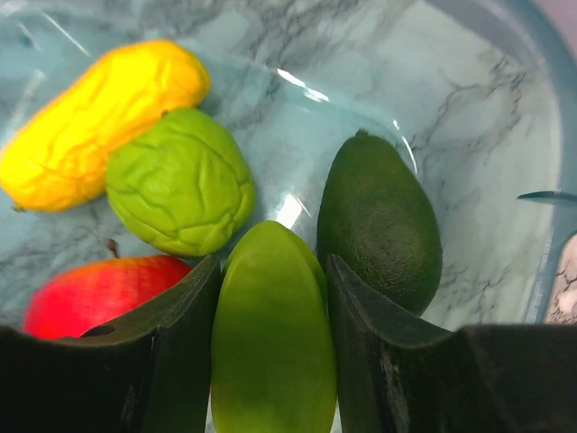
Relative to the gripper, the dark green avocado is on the right.
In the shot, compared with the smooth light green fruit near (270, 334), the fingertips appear higher.
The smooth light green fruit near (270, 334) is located 38 mm from the end effector's fingertips.
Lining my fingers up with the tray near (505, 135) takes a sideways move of 136 mm right.
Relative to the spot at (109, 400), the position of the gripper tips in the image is higher.
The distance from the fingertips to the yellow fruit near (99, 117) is 111 mm.
